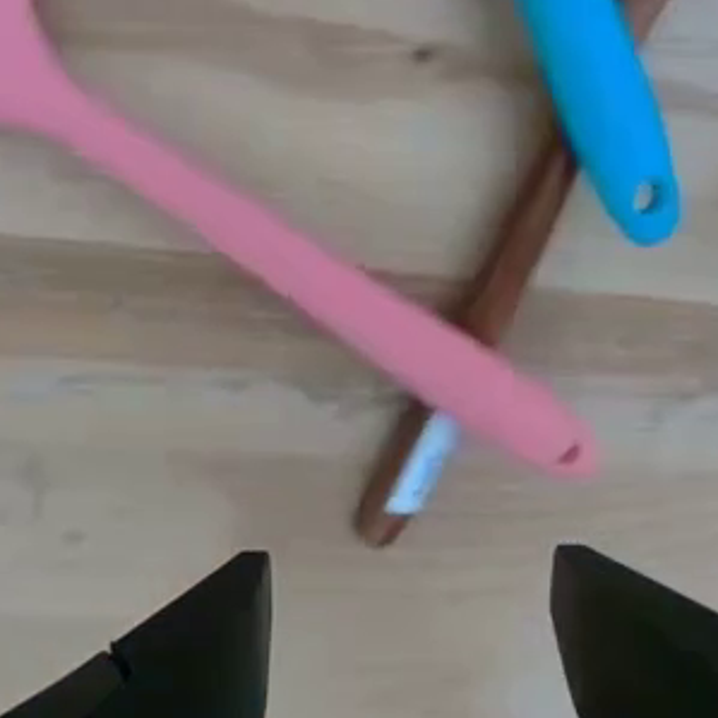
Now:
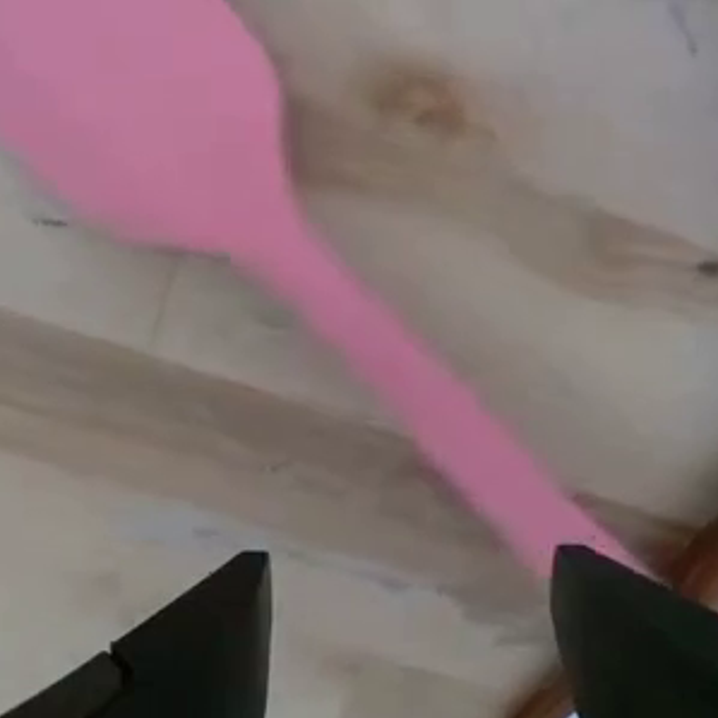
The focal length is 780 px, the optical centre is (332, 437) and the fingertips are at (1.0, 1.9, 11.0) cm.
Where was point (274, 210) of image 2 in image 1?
[44, 74]
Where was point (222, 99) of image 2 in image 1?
out of view
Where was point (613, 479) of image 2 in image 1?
[395, 252]
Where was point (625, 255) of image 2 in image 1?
[348, 57]
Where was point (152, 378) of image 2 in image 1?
out of view
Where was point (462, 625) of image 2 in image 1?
[306, 408]
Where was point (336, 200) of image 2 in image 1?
[90, 56]
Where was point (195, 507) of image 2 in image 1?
[56, 359]
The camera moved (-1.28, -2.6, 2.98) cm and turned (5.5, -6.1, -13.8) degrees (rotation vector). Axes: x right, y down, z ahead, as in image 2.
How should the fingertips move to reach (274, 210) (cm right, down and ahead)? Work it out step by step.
In image 1: (44, 74)
Lens distortion: small
With the camera's turn undone = (44, 74) rotated by (-5.5, 6.1, 13.8) degrees = (223, 125)
Disparity in y = 125 - 210 = -85 px
Pixels from centre = 125 - 437 = -312 px
Depth = (focal length · move down - pixels from centre · move ahead) / disparity = (780 · (-2.6) - (-312) · 2.98) / (-85) = (-2028 - (-929.76)) / (-85) = -1098.24 / (-85) = 12.9 cm
Right of the camera = (x - centre x) · depth / focal length = (274 - 332) · 12.9 / 780 = -1.0 cm
Down from the camera = (y - centre y) · depth / focal length = (210 - 437) · 12.9 / 780 = -3.8 cm
From the fingertips = (right, down, depth) - fingertips = (-1.0, -3.8, 12.9) - (1.0, 1.9, 11.0) = (-2.0, -5.7, 1.9) cm
Between the fingers? no
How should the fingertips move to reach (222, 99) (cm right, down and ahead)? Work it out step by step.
In image 1: out of view, so can't triangulate
Estimated depth ≈ 12.0 cm
Right of the camera = (x - centre x) · depth / focal length = (222 - 332) · 12.0 / 780 = -1.7 cm
Down from the camera = (y - centre y) · depth / focal length = (99 - 437) · 12.0 / 780 = -5.2 cm
From the fingertips = (right, down, depth) - fingertips = (-1.7, -5.2, 12.0) - (1.0, 1.9, 11.0) = (-2.7, -7.1, 1.0) cm
Between the fingers? no
